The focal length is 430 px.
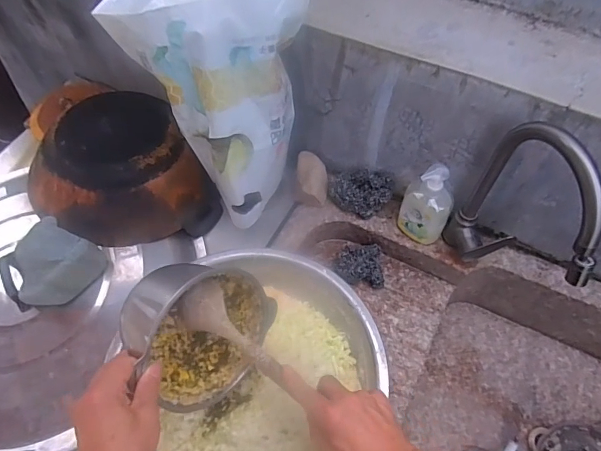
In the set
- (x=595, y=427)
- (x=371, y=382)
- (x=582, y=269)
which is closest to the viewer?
(x=582, y=269)

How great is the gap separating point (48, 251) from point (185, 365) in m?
0.353

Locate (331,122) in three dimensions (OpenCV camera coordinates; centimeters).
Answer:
(5.8, -19.0, 80.7)

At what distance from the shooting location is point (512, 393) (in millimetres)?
844

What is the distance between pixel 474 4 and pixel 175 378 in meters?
0.664

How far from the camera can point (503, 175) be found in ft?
2.287

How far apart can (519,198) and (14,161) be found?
110.5 cm

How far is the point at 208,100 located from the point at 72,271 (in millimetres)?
375

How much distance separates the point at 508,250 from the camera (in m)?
0.803

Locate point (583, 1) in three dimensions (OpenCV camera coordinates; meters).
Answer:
(0.375, -0.294, 0.572)

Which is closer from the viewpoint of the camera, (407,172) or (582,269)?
(582,269)

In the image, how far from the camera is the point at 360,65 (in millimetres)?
661

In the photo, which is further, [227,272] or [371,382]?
[371,382]

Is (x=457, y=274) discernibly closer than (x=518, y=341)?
Yes

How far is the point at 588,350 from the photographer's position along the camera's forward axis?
863 mm

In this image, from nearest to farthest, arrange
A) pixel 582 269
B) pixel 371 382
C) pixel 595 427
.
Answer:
pixel 582 269 → pixel 371 382 → pixel 595 427

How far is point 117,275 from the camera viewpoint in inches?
30.56

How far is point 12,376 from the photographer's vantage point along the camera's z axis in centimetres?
70.5

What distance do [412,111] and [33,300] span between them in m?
0.682

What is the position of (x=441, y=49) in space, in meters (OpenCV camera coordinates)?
(0.195, -0.242, 0.600)

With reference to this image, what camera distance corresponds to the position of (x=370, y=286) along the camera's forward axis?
0.834 meters

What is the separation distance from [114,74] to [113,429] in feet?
2.992

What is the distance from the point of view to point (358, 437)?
40.4cm
